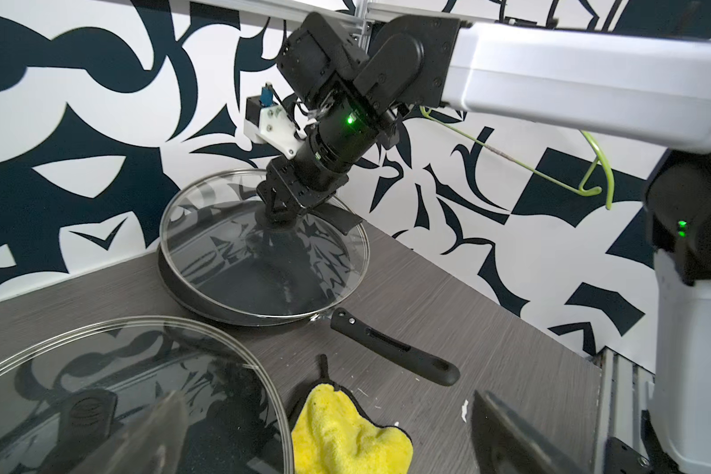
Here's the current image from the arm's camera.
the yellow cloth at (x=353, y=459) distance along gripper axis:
122 millimeters.
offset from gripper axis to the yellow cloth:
Right: 34 millimeters; down: 247 millimeters.
